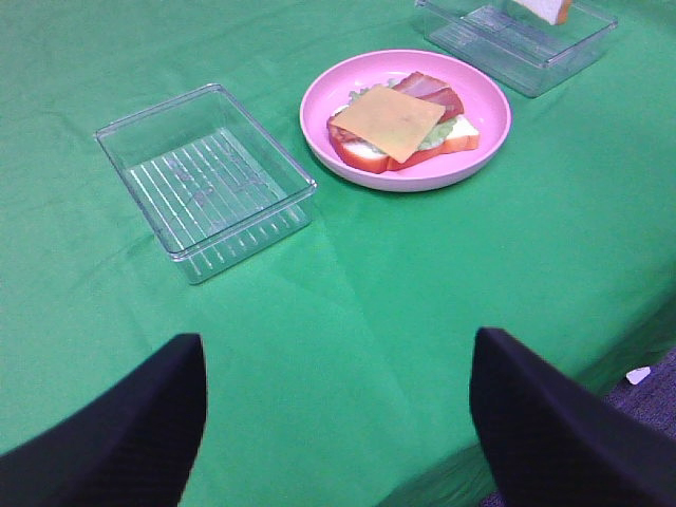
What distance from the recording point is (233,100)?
0.523 m

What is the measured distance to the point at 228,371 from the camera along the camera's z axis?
0.384 m

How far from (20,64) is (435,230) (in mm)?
568

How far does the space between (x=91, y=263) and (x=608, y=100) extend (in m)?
0.549

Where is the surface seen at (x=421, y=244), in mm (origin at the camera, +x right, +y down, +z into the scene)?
(75, 12, 453)

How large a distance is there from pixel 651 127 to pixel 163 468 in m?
0.591

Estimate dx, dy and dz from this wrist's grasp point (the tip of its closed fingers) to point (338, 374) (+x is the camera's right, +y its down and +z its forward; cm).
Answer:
(0.2, 7.3, 25.8)

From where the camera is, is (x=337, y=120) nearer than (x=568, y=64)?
Yes

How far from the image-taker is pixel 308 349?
1.288ft

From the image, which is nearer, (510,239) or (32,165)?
(510,239)

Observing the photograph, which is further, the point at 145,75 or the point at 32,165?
the point at 145,75

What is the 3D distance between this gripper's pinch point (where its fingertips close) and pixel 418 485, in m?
0.266

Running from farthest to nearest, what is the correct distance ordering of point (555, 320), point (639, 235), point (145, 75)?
point (145, 75) → point (639, 235) → point (555, 320)

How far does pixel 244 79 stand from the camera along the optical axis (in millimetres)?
627

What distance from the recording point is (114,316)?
0.418 metres

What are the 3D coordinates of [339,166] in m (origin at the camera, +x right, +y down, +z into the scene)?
(0.003, -0.060, 0.486)

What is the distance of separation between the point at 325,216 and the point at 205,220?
0.363 feet

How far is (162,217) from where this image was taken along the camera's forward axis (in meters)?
0.485

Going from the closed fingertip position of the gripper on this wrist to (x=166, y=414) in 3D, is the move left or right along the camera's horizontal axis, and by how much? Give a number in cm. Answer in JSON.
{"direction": "left", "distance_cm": 3.1}

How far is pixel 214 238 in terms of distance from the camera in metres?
0.403

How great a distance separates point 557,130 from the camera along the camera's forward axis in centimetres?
54.3

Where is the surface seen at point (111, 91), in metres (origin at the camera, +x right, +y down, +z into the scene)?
(-0.265, -0.165, 0.621)

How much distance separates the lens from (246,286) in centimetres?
43.1

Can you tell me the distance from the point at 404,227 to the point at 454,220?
4.7 centimetres

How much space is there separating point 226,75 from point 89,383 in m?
0.394

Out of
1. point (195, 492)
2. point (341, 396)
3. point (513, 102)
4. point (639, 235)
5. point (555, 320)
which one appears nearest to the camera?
point (195, 492)

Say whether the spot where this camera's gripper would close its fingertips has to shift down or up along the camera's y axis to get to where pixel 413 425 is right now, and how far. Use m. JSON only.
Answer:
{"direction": "down", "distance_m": 0.100}
